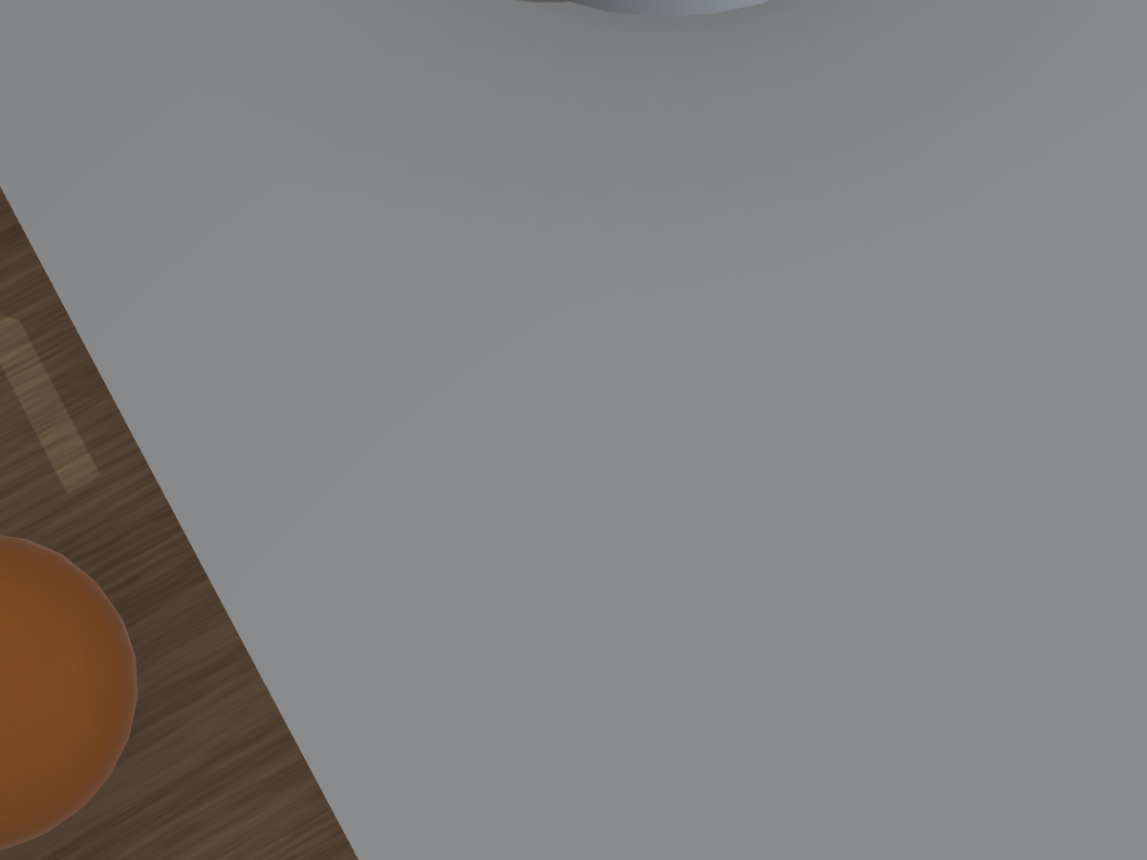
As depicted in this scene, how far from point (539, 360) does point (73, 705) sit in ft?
0.90

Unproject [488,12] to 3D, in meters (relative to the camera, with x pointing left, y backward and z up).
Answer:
(0.011, -0.269, 0.056)

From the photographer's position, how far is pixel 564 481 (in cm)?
24.8

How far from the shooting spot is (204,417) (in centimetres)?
25.0

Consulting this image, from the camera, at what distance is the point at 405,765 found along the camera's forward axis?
237 millimetres

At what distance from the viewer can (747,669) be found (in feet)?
0.79

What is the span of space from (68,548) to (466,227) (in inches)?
13.29

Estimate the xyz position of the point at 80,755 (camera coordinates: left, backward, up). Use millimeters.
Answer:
(122, -493, -80)

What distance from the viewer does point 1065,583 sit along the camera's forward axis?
24.5cm

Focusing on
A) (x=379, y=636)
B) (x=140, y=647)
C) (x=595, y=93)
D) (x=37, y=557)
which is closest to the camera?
(x=379, y=636)

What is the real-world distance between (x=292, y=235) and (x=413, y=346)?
22 mm

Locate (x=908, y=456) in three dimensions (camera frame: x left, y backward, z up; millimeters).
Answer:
(-42, -250, -3)

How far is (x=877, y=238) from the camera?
0.26 m

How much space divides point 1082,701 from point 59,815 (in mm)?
330

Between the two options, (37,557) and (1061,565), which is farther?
(37,557)

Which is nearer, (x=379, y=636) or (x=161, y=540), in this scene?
(x=379, y=636)

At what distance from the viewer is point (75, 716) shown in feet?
1.60

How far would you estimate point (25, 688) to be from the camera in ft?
1.58

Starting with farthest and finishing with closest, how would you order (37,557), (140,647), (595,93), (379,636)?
(140,647), (37,557), (595,93), (379,636)

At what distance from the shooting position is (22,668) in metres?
0.48
